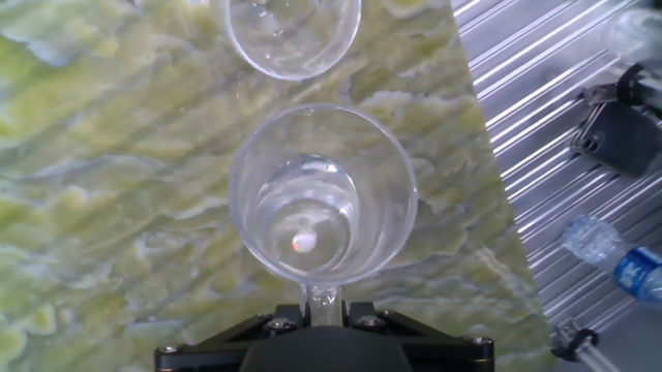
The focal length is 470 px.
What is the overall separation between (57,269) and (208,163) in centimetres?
16.8

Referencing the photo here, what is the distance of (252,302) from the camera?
52.8 centimetres

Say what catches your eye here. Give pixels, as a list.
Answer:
- water (308, 229)

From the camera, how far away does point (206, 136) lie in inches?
16.62

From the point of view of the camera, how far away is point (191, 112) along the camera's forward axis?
407 millimetres

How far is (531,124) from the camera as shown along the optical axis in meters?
0.554

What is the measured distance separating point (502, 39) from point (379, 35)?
0.466ft

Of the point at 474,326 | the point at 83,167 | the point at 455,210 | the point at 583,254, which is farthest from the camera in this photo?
the point at 474,326

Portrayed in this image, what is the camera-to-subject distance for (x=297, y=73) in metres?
0.288

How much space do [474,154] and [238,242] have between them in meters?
0.284

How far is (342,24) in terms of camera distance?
28.9cm

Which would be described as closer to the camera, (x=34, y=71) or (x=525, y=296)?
(x=34, y=71)

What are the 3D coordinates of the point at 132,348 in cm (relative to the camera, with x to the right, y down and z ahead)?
(-21.4, 17.8, 50.0)

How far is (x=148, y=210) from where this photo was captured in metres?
0.435

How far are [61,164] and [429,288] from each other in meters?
0.451

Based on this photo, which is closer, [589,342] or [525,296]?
[525,296]

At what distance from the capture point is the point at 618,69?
1.818 feet

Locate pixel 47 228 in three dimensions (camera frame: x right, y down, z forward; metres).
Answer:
(-0.251, 0.041, 0.410)
